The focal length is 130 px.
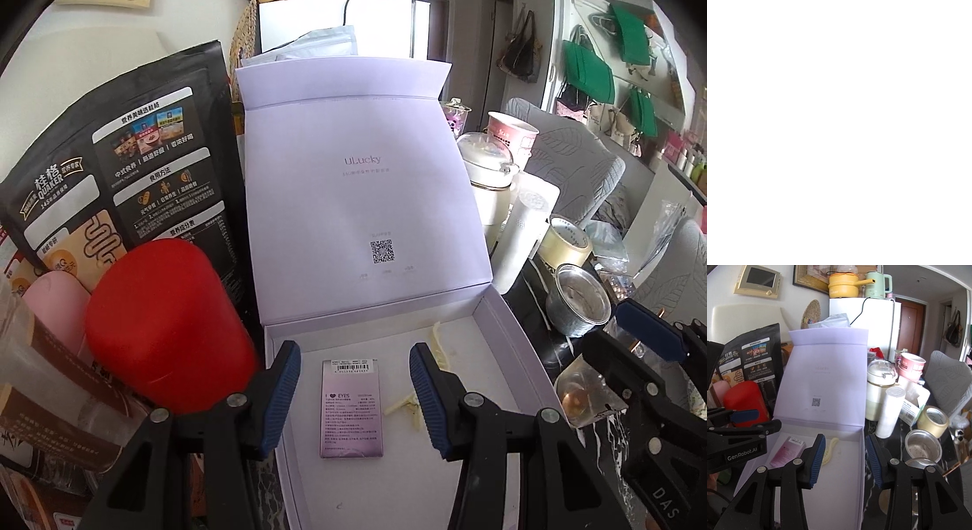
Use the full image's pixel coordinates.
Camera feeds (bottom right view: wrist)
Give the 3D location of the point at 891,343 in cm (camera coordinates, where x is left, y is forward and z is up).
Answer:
(-35.6, 77.4, 38.5)

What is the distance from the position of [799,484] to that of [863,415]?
0.22 meters

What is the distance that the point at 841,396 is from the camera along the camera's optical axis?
281 mm

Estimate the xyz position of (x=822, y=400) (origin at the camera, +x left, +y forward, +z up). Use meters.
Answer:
(0.039, 0.283, -0.007)

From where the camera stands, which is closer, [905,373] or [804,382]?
[804,382]

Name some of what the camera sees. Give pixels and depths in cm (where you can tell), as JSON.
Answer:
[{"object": "carton", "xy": [788, 449], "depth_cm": 24.9}, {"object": "white cylinder", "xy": [890, 411], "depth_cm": 25.3}, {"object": "metal cup", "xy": [923, 446], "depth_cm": 24.7}, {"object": "tape roll", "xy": [933, 421]}, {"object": "cream comb", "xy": [829, 451], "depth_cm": 25.2}]

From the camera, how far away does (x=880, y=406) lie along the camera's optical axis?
0.30 meters

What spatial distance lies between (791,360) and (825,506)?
36.3cm

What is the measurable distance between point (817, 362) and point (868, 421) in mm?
216

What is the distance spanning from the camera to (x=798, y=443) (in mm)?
266

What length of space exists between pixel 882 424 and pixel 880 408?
44 mm

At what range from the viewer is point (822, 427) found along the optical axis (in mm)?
274

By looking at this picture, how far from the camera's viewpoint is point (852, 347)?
1.066 feet

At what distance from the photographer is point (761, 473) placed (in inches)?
2.37

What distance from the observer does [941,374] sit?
0.49 metres

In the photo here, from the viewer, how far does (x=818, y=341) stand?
33.4cm

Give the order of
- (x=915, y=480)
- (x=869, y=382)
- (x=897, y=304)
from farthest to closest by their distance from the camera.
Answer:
1. (x=897, y=304)
2. (x=869, y=382)
3. (x=915, y=480)

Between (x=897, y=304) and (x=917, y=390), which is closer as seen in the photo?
(x=917, y=390)
